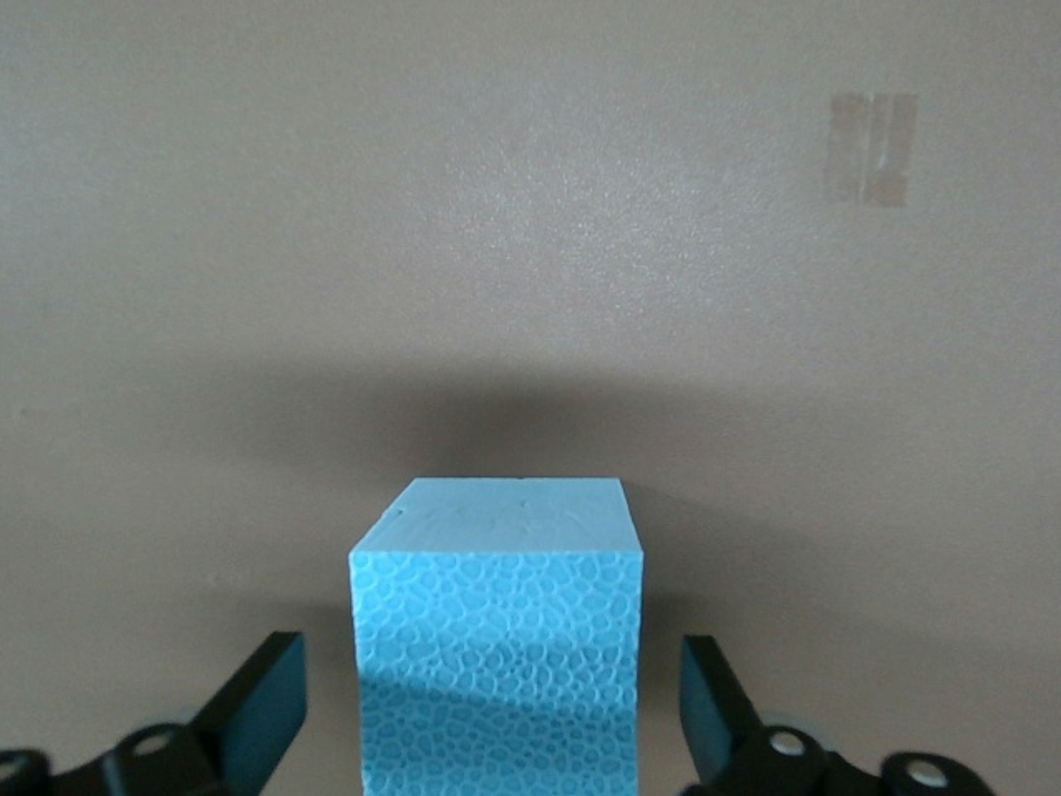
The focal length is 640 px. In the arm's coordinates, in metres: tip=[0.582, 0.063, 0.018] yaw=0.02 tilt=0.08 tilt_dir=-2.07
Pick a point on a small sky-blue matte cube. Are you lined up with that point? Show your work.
Small sky-blue matte cube: pixel (498, 639)
Going straight down, the gripper lands at: (495, 648)
Error right in the picture ≈ 0.005 m
Error up in the picture ≈ 0.024 m
Picture right, in the arm's axes = (cos(yaw), sin(yaw)) = (cos(0.02), sin(0.02)) = (1.000, 0.020)
Picture up, in the arm's axes = (-sin(yaw), cos(yaw)) = (-0.020, 1.000)
Move = error right × picture right + error up × picture up = 0.005 × (1.000, 0.020) + 0.024 × (-0.020, 1.000) = (0.005, 0.024) m
Target = tip + move = (0.582, 0.063) + (0.005, 0.024) = (0.587, 0.087) m
Length of the move = √(0.005² + 0.024²) = 0.025 m
Lined up (within 0.02 m)? 0.025 ≥ 0.02, so no
